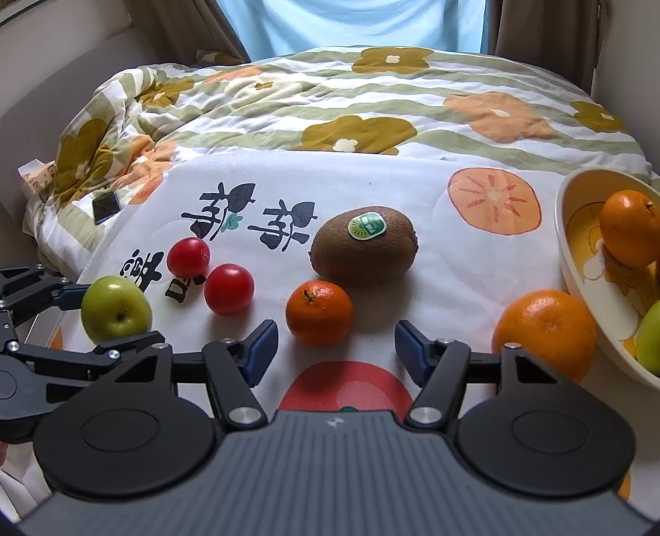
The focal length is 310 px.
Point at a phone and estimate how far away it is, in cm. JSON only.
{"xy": [106, 205], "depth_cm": 63.9}
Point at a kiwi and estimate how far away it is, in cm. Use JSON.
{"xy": [363, 243], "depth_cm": 16.9}
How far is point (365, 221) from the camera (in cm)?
17.3
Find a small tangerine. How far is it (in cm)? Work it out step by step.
Location: (319, 311)
Endpoints: (285, 308), (353, 318)
Span in pixels = √((353 − 285)² + (318 − 308)²) = 69 px
Real span ≈ 3.6 cm
Distance from the camera = focal length × real span ÷ span in pixels = 310 × 3.6 ÷ 69 = 16.2 cm
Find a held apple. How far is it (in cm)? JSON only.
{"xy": [115, 309], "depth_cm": 15.3}
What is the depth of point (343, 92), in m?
0.790
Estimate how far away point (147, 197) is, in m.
0.287
